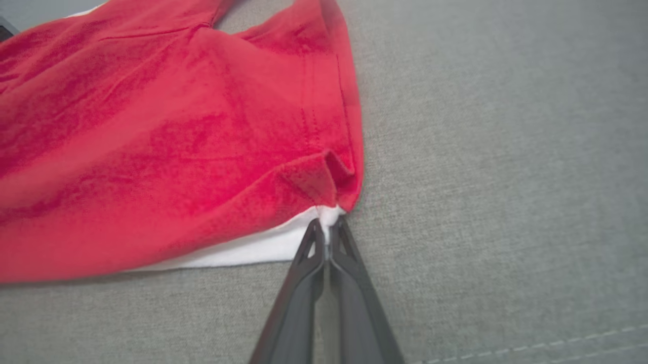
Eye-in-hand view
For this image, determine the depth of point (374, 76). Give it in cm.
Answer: 12.2
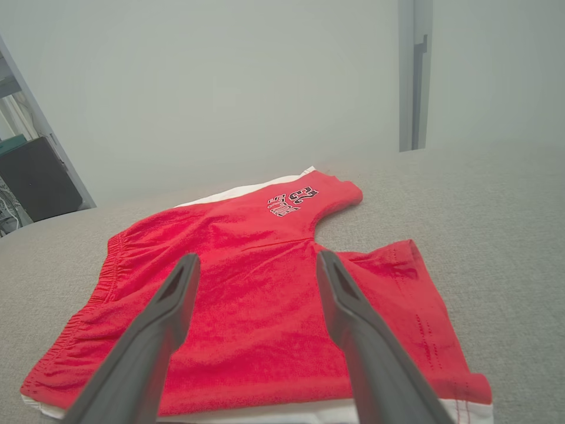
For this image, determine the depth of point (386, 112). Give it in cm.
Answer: 74.0
